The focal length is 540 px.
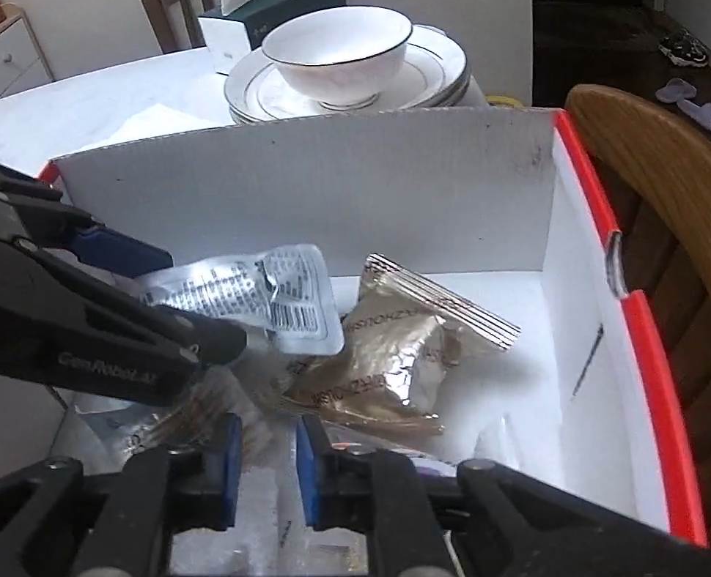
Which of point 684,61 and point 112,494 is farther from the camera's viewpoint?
point 684,61

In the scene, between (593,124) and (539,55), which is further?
(539,55)

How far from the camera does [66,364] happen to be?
0.129 meters

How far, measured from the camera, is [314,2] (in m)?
0.537

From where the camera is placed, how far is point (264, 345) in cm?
22.9

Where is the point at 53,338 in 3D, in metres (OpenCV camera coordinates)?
(-0.076, 0.013, 0.123)

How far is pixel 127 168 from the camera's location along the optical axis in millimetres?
279

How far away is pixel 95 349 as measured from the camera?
0.134 meters

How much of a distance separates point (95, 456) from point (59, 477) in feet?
0.692

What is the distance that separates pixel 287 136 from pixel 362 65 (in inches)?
4.94

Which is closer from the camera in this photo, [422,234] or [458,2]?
[422,234]

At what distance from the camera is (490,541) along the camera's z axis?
7.3 cm

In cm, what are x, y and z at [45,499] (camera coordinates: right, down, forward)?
(-4.5, 3.2, 6.8)

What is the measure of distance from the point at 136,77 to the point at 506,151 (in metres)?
0.537

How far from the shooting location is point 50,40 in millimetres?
1211

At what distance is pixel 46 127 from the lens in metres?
0.567

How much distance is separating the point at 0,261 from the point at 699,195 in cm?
41.8
